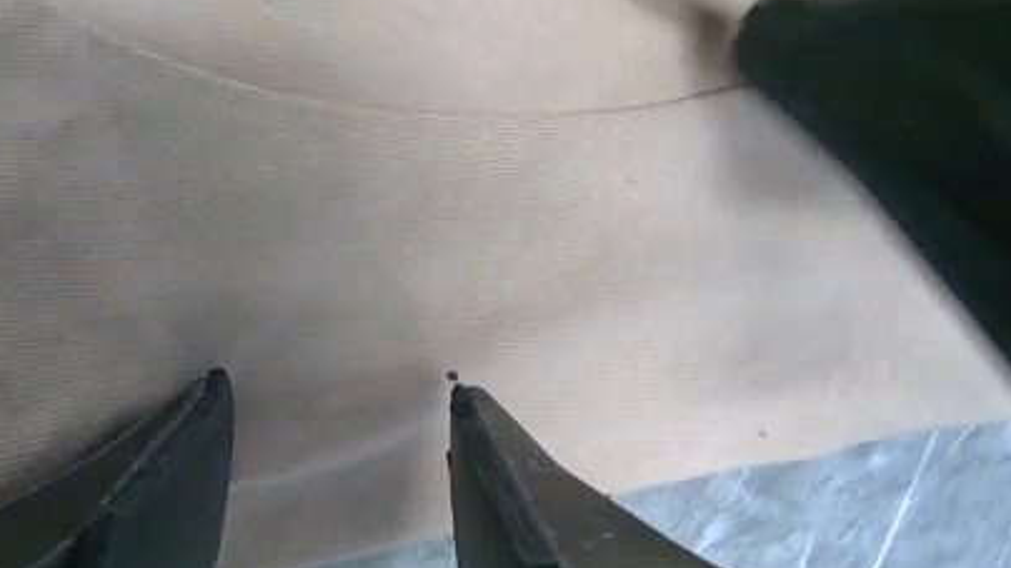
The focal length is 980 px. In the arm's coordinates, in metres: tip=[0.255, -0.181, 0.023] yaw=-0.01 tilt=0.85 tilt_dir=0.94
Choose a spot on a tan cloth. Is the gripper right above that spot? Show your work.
Tan cloth: pixel (73, 43)
Spot straight below the gripper: (298, 382)
Offset right in the image ≈ -0.034 m
Offset up in the image ≈ 0.053 m
Image right, in the arm's axes = (cos(yaw), sin(yaw)) = (cos(-0.01), sin(-0.01)) = (1.000, -0.010)
Image up, in the arm's axes = (-sin(yaw), cos(yaw)) = (0.010, 1.000)
Move = offset right · image right + offset up · image up = -0.034 · (1.000, -0.010) + 0.053 · (0.010, 1.000) = (-0.033, 0.053) m
Target = tip + move = (0.255, -0.181) + (-0.033, 0.053) = (0.222, -0.128) m
Distance to move = √((-0.033)² + 0.053²) = 0.062 m
Lined up (within 0.02 m)? 0.062 ≥ 0.02, so no
